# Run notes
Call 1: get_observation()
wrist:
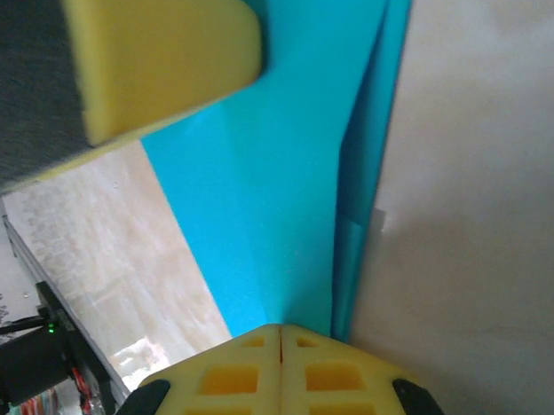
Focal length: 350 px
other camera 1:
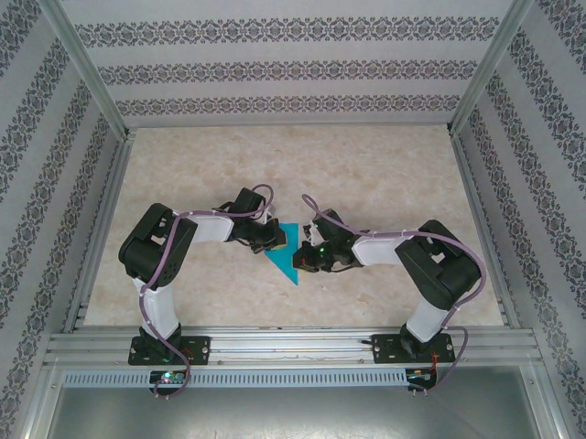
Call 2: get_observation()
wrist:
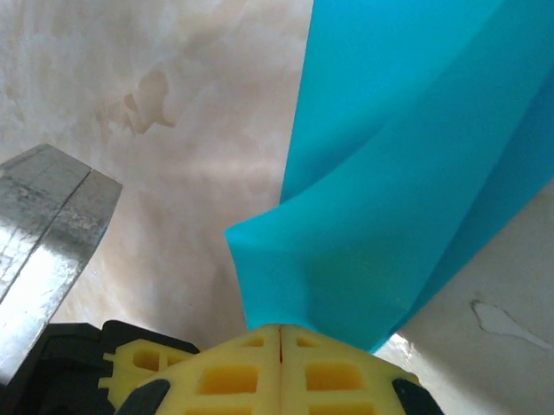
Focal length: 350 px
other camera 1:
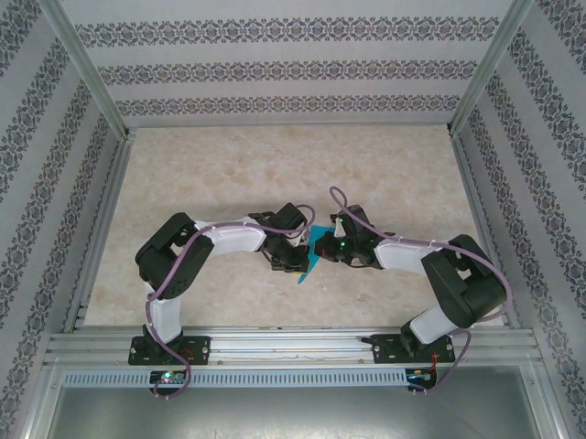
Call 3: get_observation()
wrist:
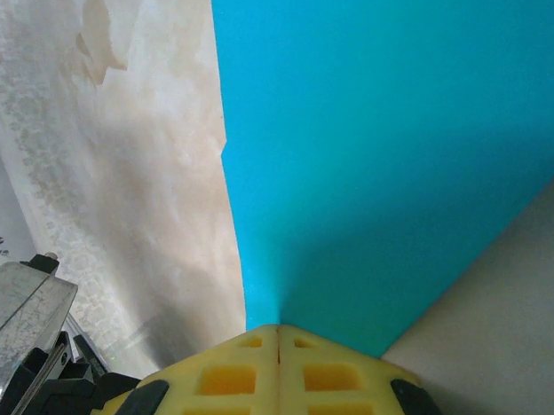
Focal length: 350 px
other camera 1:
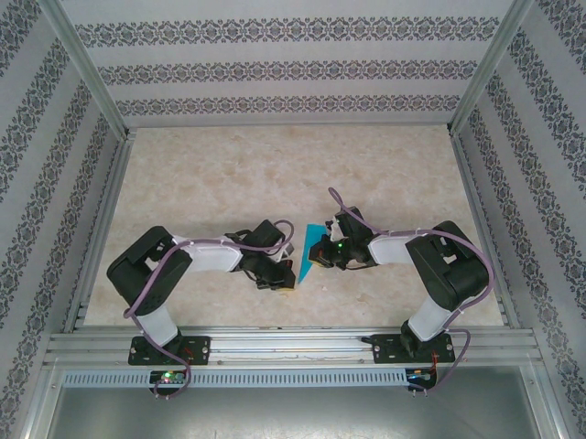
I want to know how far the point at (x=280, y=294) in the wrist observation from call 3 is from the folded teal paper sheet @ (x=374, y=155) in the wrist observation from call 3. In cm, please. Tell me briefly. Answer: About 4.5 centimeters.
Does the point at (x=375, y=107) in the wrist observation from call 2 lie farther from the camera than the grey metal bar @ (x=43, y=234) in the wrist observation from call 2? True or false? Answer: True.
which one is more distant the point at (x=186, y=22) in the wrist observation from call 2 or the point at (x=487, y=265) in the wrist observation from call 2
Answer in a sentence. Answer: The point at (x=186, y=22) in the wrist observation from call 2 sits farther back.
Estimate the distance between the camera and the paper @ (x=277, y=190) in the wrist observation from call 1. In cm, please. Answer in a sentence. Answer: The camera is 8.3 centimeters from the paper @ (x=277, y=190) in the wrist observation from call 1.
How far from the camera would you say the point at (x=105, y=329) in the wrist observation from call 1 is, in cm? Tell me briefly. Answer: Around 26.4 centimeters.
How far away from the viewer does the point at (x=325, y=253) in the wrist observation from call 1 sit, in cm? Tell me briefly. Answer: Somewhere near 7.8 centimeters.
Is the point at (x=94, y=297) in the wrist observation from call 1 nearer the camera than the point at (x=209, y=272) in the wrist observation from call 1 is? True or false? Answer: False.
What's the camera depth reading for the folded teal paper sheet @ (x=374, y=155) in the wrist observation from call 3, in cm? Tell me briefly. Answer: Estimated at 5.8 centimeters.
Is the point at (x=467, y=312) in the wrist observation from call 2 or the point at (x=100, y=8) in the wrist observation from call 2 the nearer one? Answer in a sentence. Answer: The closer one is the point at (x=467, y=312) in the wrist observation from call 2.
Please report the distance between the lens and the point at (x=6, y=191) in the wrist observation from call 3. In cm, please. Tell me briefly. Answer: Around 57.9 centimeters.
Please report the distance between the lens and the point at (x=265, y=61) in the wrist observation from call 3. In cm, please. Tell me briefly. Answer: Estimated at 6.8 centimeters.
